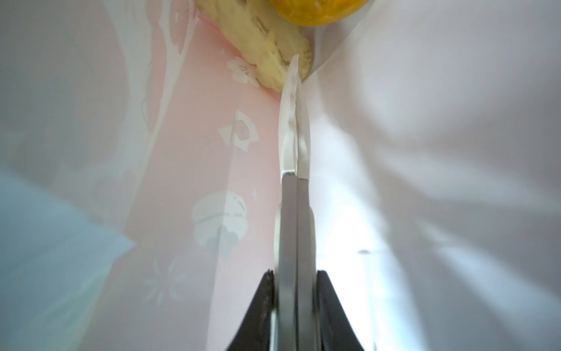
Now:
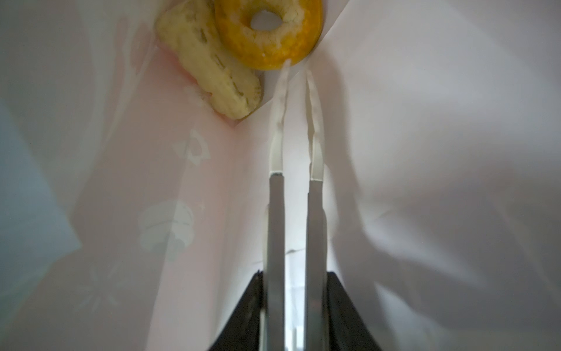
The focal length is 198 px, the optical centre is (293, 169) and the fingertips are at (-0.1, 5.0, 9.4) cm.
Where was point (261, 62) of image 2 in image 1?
[314, 15]
